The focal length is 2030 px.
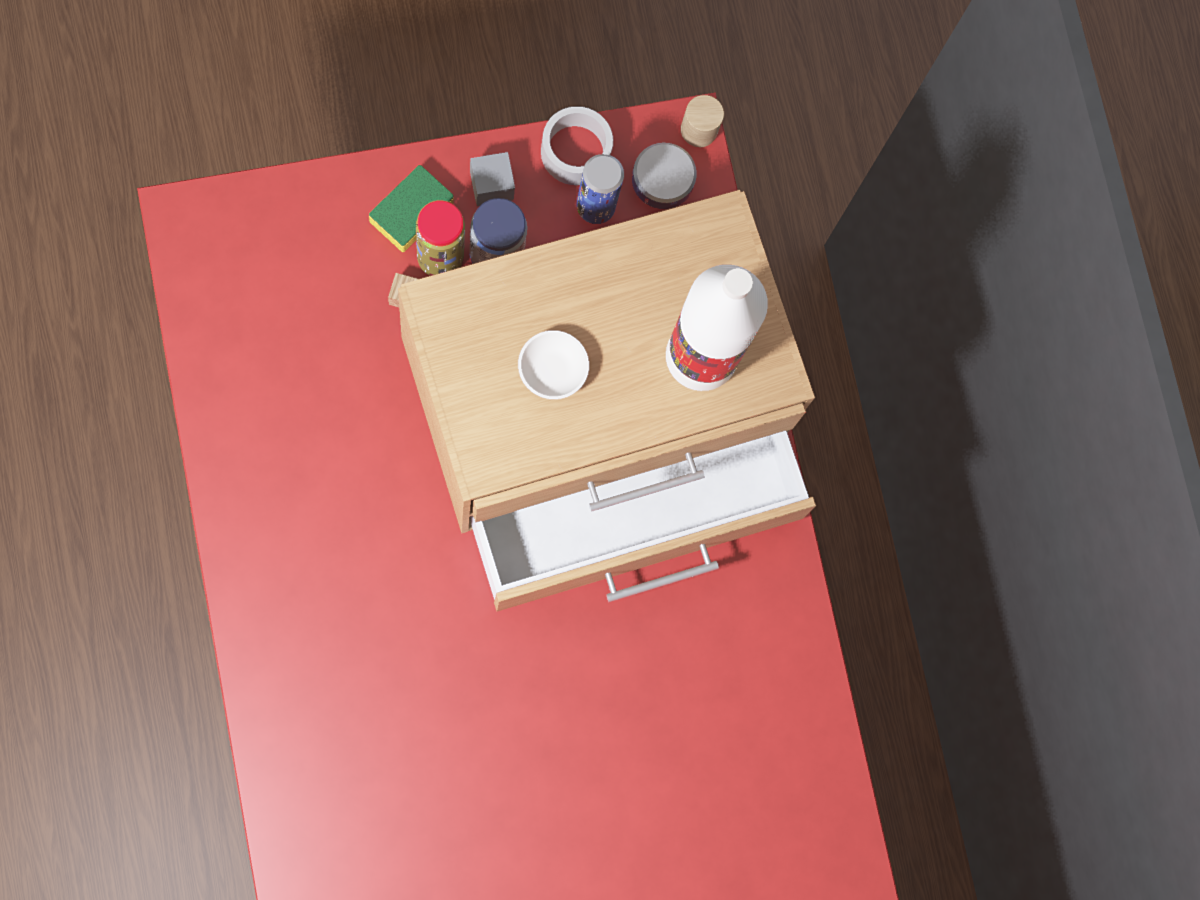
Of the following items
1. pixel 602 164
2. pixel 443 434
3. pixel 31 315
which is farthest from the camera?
pixel 31 315

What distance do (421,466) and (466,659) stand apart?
259 mm

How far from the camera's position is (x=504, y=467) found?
2.419 metres

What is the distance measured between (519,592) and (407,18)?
157.9cm

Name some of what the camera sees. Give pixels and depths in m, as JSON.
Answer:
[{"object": "can", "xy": [599, 188], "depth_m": 2.599}]

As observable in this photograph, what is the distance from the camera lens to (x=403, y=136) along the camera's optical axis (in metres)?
3.682

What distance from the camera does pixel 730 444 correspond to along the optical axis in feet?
8.315

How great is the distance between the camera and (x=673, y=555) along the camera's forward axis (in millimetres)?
2603

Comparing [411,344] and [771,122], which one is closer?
[411,344]

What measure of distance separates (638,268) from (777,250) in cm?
124.7

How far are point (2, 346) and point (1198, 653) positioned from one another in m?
2.161

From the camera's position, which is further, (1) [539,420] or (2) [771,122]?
(2) [771,122]

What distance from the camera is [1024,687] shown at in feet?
9.812

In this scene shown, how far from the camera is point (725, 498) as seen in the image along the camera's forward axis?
265.2 centimetres

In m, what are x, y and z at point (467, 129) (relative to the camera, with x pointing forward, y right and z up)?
(3.694, -0.241, 0.584)

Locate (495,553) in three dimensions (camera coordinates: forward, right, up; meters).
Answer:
(2.614, -0.135, -0.133)

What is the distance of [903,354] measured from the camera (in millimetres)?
3308

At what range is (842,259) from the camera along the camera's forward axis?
3.587 meters
